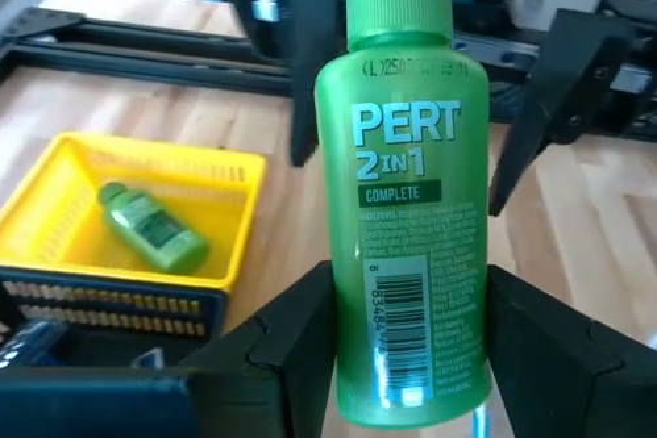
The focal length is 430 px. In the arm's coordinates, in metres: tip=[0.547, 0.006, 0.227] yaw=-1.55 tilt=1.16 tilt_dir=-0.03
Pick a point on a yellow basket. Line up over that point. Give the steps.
Yellow basket: at (25, 213)
Spot straight below the gripper: (409, 291)
Offset right in the picture ≈ -0.224 m
Offset up in the picture ≈ 0.136 m
Picture right, in the arm's axes = (cos(yaw), sin(yaw)) = (cos(-1.55), sin(-1.55)) = (0.021, -1.000)
Picture up, in the arm's axes = (-sin(yaw), cos(yaw)) = (1.000, 0.021)
Move = offset right × picture right + offset up × picture up = -0.224 × (0.021, -1.000) + 0.136 × (1.000, 0.021) = (0.131, 0.227) m
Target = tip + move = (0.547, 0.006) + (0.131, 0.227) = (0.678, 0.233) m
Distance to move = √(0.131² + 0.227²) = 0.262 m
Already lined up (within 0.02 m)? 0.262 ≥ 0.02, so no
